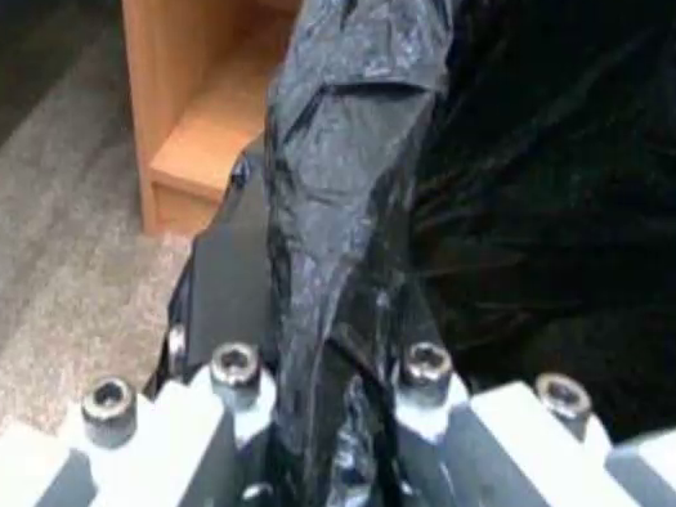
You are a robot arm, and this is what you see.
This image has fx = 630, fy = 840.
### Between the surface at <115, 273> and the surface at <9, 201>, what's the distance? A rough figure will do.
Approx. 163 millimetres.

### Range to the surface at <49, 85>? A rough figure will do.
Approx. 801 millimetres.

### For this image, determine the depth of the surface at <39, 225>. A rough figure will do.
Approx. 638 millimetres.

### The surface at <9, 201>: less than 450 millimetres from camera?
Nope.

